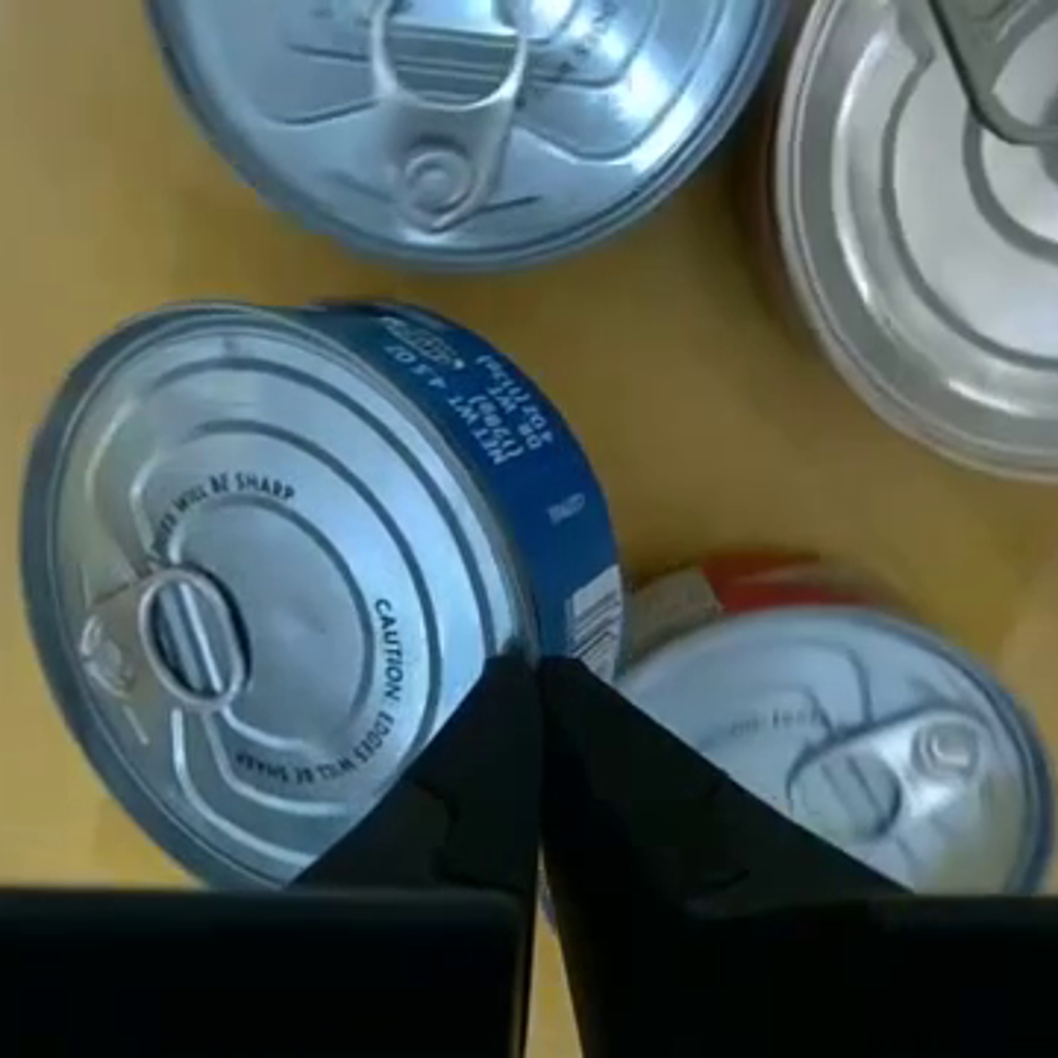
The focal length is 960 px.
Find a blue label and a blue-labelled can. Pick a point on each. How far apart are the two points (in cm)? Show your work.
Blue label: at (474, 392), depth ≈ 12.0 cm
Blue-labelled can: at (315, 530), depth ≈ 11.7 cm
Gap across the image ≈ 2.6 cm
Depth gap = 12.0 - 11.7 = 0.3 cm
Straight-line distance = √(gap across the image² + depth gap²) = √(2.6² + 0.3²) = 2.6 cm
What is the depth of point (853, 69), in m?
0.115
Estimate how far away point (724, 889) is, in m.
0.058
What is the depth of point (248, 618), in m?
0.124
